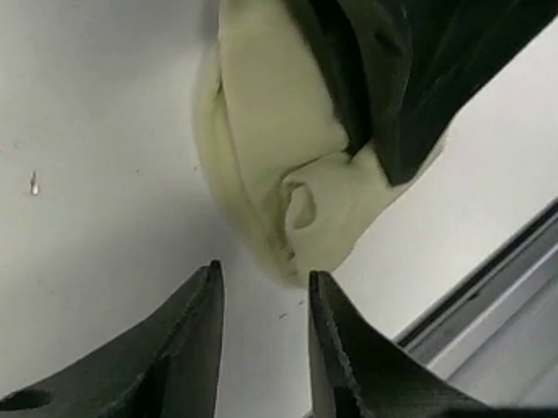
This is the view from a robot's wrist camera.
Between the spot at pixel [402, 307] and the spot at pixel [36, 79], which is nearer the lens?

the spot at pixel [36, 79]

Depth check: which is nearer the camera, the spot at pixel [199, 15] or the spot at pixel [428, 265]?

the spot at pixel [199, 15]

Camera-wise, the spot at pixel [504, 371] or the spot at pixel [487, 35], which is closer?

the spot at pixel [487, 35]

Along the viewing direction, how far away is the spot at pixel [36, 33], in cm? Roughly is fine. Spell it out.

eighteen centimetres

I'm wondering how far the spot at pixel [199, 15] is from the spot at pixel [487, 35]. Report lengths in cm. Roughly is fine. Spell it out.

nine centimetres

